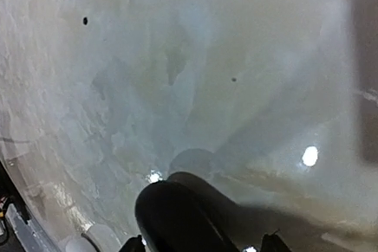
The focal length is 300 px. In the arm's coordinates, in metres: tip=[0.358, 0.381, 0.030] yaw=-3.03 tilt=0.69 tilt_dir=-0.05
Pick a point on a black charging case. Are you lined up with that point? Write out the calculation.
Black charging case: pixel (194, 247)
Where the gripper would land, going straight down: (203, 250)
Offset right in the image ≈ -0.002 m
Offset up in the image ≈ 0.003 m
Image right, in the arm's axes = (cos(yaw), sin(yaw)) = (cos(-3.03), sin(-3.03)) = (-0.994, -0.111)
Image up, in the arm's axes = (-sin(yaw), cos(yaw)) = (0.111, -0.994)
Move = offset right × image right + offset up × image up = -0.002 × (-0.994, -0.111) + 0.003 × (0.111, -0.994) = (0.002, -0.003) m
Target = tip + move = (0.358, 0.381) + (0.002, -0.003) = (0.360, 0.378) m
Length of the move = √(0.002² + (-0.003)²) = 0.004 m
Lined up (within 0.02 m)? 0.004 < 0.02, so yes
